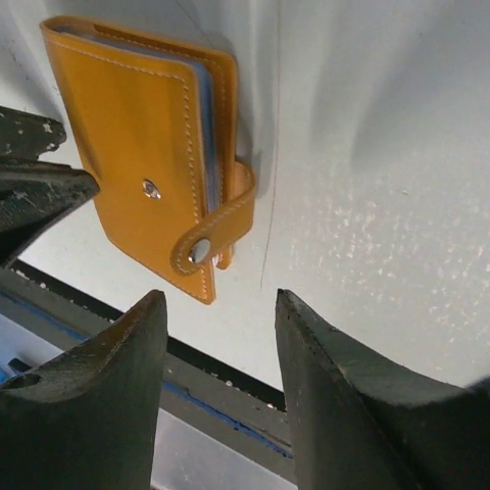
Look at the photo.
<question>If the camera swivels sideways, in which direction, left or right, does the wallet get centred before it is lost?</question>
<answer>left</answer>
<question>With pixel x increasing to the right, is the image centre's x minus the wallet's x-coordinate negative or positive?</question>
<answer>positive</answer>
